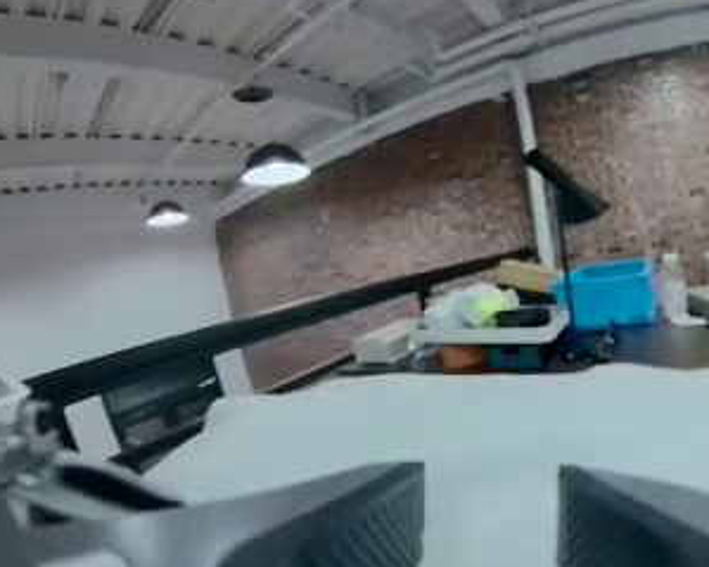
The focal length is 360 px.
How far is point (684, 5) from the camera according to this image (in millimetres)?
1391

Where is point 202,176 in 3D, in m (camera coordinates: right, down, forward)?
(-2.583, -1.736, 6.086)

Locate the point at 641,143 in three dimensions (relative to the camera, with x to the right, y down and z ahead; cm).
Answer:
(202.2, -109.7, 195.6)

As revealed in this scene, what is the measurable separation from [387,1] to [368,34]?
1.026 ft

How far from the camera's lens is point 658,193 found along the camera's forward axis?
1.92 metres

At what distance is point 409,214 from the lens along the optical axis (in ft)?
11.95

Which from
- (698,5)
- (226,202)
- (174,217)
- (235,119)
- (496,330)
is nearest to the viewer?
(496,330)

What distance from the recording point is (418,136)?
3.43 metres

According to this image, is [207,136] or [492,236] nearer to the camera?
[492,236]

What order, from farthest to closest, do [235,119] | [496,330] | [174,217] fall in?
[174,217], [235,119], [496,330]

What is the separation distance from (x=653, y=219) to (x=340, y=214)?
10.989 feet

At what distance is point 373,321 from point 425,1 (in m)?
3.23

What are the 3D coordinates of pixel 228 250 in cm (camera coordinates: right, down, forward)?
(-222.3, -57.6, 656.9)

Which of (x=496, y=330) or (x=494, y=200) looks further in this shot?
(x=494, y=200)

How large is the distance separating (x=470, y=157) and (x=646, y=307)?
2.62 meters

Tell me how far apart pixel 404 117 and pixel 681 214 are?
9.006ft

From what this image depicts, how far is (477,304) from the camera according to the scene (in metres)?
0.82

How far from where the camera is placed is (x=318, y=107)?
3.51 meters

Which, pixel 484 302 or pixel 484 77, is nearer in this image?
pixel 484 302

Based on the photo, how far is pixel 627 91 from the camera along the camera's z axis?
1970 mm

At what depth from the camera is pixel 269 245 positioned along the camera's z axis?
5.59 m

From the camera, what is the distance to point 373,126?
3789mm

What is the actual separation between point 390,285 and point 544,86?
2343 mm
